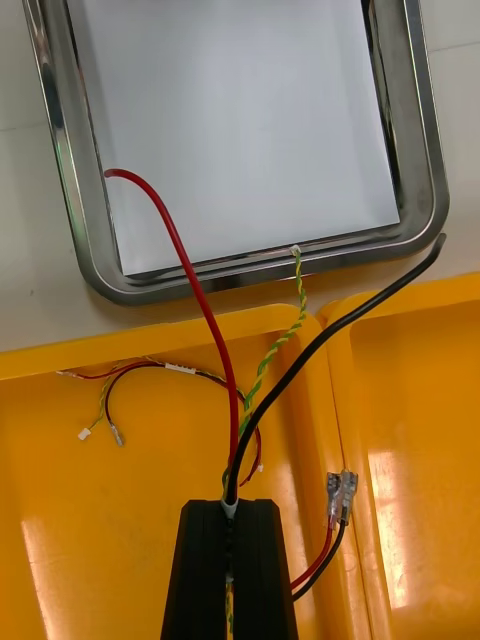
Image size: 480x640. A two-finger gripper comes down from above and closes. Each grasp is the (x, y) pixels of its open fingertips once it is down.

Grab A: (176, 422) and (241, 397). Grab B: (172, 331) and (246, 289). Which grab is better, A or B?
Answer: B

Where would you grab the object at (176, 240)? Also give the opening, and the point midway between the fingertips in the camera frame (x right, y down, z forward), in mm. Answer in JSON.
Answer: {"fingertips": [[175, 290], [237, 313]], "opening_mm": 35, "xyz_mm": [-13, -9, 210]}

